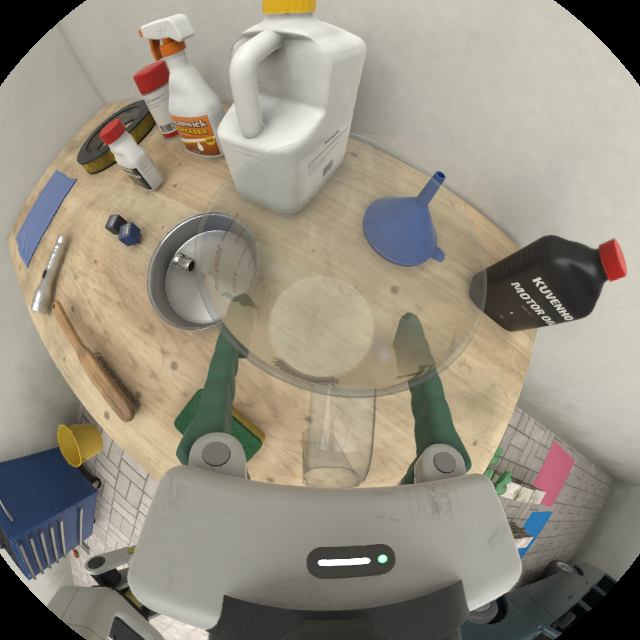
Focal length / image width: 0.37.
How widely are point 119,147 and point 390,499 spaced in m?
0.46

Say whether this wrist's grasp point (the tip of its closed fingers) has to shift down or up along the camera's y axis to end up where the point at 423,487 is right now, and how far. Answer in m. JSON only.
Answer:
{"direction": "down", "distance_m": 0.043}

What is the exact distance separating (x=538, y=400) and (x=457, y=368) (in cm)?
123.4

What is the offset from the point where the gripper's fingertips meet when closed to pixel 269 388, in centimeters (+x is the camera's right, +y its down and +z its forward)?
(-6.4, 7.9, 9.4)

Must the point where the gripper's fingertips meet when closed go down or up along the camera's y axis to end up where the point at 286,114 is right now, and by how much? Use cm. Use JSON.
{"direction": "up", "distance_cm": 21.2}

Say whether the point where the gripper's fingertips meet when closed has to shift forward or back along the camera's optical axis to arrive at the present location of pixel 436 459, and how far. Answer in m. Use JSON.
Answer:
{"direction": "back", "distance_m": 0.111}

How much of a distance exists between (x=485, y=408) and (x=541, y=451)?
2.04 meters

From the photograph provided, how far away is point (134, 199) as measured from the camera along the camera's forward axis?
301mm

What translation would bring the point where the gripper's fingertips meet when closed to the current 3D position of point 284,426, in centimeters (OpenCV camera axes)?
(-4.7, 12.5, 8.7)

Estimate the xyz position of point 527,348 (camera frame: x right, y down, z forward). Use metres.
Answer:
(0.359, 0.049, 0.302)

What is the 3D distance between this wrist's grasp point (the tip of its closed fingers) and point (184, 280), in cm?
21.0

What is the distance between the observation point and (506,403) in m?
0.28

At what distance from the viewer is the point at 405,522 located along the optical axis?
0.130 feet

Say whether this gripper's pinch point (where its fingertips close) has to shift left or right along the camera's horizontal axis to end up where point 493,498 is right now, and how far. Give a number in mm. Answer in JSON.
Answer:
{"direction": "right", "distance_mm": 45}

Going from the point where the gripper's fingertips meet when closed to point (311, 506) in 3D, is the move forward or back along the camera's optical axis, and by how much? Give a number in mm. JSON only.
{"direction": "back", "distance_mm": 133}

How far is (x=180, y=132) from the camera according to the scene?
26.2 centimetres

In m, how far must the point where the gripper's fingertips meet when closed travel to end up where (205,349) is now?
0.18

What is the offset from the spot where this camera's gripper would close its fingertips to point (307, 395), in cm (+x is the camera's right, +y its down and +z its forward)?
(-1.9, 8.7, 9.5)

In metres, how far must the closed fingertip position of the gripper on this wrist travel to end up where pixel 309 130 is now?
0.19

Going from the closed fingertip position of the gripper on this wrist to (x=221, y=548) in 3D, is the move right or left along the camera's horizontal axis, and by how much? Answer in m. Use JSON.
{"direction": "left", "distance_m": 0.025}
